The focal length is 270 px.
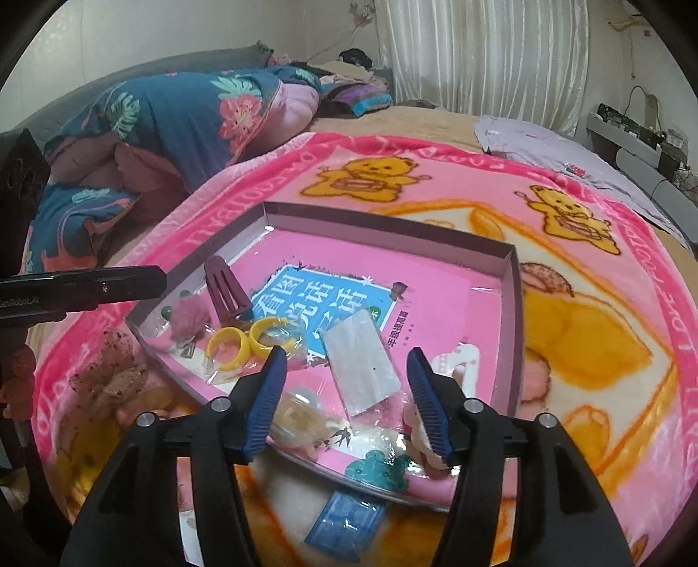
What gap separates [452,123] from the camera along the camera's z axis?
0.896 metres

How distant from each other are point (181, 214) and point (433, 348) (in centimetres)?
44.7

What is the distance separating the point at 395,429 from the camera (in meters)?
0.146

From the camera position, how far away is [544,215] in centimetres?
32.6

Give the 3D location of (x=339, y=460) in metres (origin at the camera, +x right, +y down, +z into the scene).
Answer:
(-0.004, 0.103, 0.134)

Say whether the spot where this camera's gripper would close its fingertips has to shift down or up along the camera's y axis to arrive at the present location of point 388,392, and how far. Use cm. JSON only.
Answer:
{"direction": "down", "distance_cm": 2.5}

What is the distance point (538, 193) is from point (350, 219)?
0.382 meters

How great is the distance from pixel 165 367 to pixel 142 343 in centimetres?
4.1

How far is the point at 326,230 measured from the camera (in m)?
0.306

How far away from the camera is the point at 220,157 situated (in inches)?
17.34

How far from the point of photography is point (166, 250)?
1.114 feet

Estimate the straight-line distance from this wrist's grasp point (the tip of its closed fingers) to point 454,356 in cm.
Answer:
6.8

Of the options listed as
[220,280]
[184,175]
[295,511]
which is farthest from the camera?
[184,175]

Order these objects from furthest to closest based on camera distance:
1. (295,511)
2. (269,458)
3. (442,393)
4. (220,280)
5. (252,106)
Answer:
1. (252,106)
2. (220,280)
3. (269,458)
4. (295,511)
5. (442,393)

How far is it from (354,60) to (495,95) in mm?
1335

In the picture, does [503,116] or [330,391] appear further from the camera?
[503,116]

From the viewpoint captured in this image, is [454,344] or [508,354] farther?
[454,344]

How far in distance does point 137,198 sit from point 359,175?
17.34 inches

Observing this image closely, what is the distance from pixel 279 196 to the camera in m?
0.415

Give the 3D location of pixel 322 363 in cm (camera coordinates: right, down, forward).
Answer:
(-1.7, 5.5, 18.7)

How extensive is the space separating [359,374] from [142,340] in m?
0.173

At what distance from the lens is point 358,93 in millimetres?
1030

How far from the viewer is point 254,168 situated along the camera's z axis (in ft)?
1.634

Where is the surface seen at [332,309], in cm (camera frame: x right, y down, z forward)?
(-1.2, 1.9, 22.1)

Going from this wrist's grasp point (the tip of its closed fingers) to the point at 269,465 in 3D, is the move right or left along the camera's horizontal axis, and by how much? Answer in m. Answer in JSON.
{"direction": "left", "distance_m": 0.048}

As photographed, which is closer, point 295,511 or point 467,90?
point 295,511

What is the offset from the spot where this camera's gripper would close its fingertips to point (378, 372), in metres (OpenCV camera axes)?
(0.018, 0.016, 0.028)
